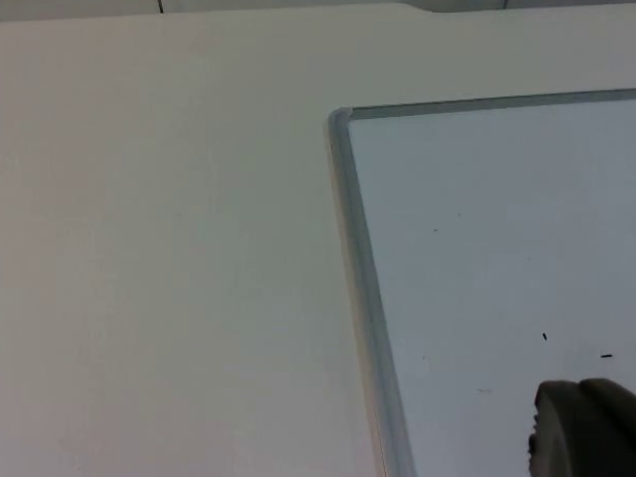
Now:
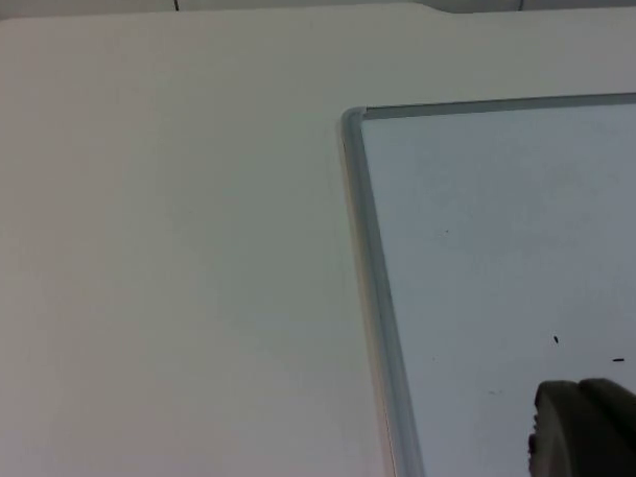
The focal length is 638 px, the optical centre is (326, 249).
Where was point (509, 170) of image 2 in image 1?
[496, 169]
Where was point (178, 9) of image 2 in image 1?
[162, 11]
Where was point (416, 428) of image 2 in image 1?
[407, 429]
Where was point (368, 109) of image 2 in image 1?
[354, 109]
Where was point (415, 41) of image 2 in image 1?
[401, 40]
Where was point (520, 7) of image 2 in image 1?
[505, 6]
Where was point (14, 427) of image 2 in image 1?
[1, 436]
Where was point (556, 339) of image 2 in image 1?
[544, 336]
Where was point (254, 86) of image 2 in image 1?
[240, 87]
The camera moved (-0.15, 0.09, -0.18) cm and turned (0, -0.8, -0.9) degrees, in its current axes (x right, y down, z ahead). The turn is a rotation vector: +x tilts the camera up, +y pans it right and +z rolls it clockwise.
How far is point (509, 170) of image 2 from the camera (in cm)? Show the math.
In image 1: (496, 169)
Lens distortion: small
Without the rotation = (496, 169) rotated by (0, 0.8, 0.9) degrees = (507, 171)
Disparity in x = 507 - 509 = -2 px, too small to triangulate
Depth by eye: about 55.4 cm
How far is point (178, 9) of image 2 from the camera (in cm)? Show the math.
In image 1: (162, 11)
Lens distortion: small
Without the rotation = (162, 11) rotated by (0, 0.8, 0.9) degrees = (175, 9)
Disparity in x = 175 - 178 = -3 px, too small to triangulate
Depth by eye: about 71.8 cm
